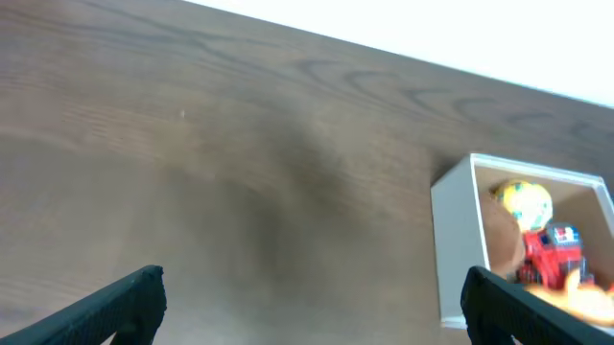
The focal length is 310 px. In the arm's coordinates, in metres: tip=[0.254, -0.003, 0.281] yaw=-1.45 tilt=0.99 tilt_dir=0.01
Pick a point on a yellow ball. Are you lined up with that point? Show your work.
Yellow ball: at (523, 196)
Where the gripper would land, going straight down: (263, 331)
Error right in the picture: about 0.307 m
Error up in the picture: about 0.152 m
Picture right, in the arm's axes = (cos(yaw), sin(yaw)) = (cos(-1.45), sin(-1.45)) = (0.121, -0.993)
Picture up, in the arm's axes = (-sin(yaw), cos(yaw)) = (0.993, 0.121)
Move = error right * picture right + error up * picture up = 0.307 * (0.121, -0.993) + 0.152 * (0.993, 0.121) = (0.188, -0.286) m
New position = tip + move = (0.254, -0.003) + (0.188, -0.286) = (0.442, -0.289) m
Length of the move = sqrt(0.188^2 + (-0.286)^2) = 0.342 m
Lined up (within 0.02 m)? 0.342 >= 0.02, so no
